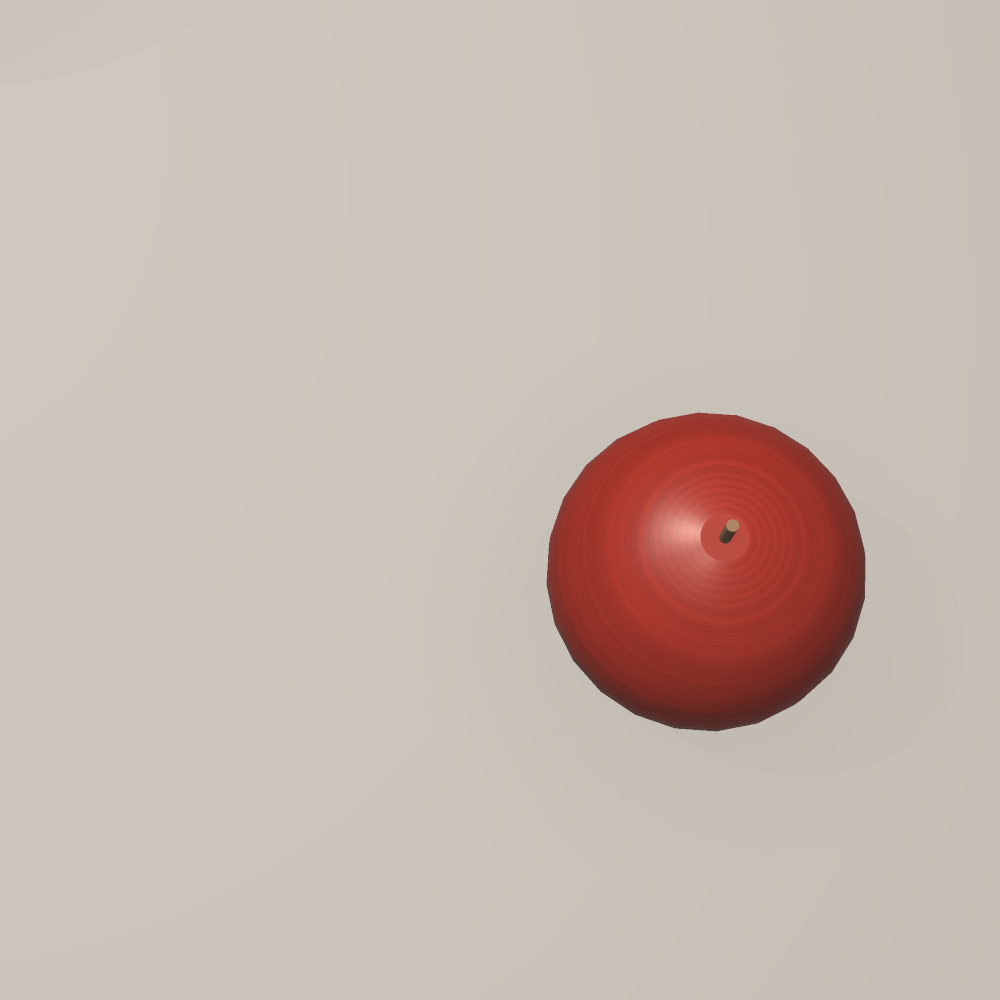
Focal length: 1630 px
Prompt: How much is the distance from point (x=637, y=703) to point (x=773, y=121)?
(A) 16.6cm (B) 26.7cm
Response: (A)

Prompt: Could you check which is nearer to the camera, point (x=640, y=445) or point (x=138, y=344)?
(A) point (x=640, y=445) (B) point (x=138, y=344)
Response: (A)

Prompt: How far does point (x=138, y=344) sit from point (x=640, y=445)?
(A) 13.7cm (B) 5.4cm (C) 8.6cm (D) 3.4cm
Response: (A)

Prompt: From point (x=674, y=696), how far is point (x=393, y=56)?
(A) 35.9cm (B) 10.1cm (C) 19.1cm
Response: (C)

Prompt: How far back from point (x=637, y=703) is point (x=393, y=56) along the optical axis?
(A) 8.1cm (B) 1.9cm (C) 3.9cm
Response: (A)

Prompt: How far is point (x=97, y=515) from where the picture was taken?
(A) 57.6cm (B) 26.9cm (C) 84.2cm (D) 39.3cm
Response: (D)

